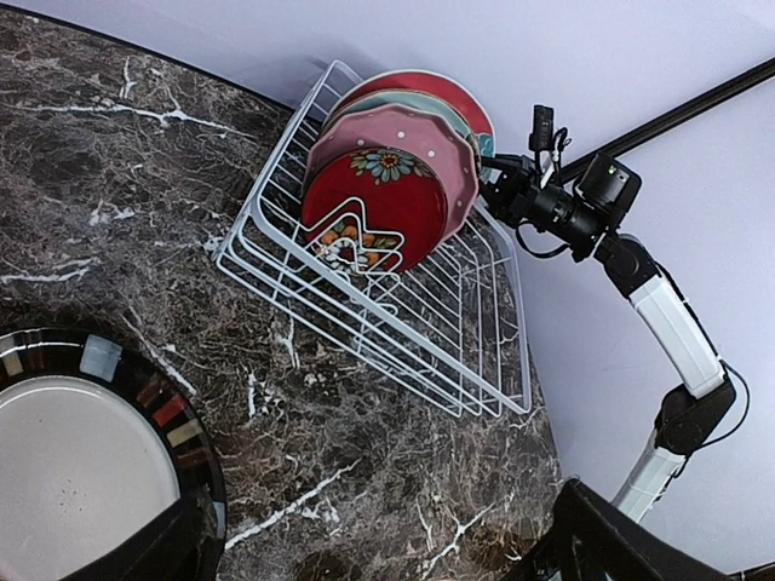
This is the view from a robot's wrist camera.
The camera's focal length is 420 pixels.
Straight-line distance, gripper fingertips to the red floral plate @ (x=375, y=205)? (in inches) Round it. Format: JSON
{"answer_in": 15}
